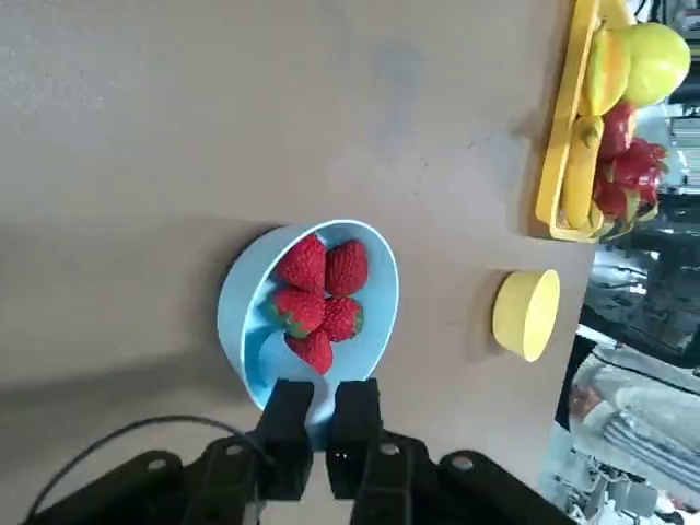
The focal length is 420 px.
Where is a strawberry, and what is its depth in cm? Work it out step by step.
Pixel: (346, 261)
Edges: (346, 242), (346, 294)
Size in the image = 294 - 242 = 52 px
Real size ≈ 3.2 cm
Distance = focal length * real size / size in the image = 420 * 3.2 / 52 = 25.8 cm
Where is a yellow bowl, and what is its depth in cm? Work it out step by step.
Pixel: (526, 306)
Edges: (515, 352), (535, 271)
Size in the image = sqrt((535 - 515)^2 + (352 - 271)^2) = 83 px
Real size ≈ 10.0 cm
Distance = focal length * real size / size in the image = 420 * 10.0 / 83 = 50.6 cm
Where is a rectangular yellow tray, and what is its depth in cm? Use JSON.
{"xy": [580, 38], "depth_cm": 51.0}
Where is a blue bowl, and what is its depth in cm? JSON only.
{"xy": [244, 323], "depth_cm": 19.4}
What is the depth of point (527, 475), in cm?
81.9
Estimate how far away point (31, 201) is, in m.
0.167
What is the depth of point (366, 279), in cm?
27.2
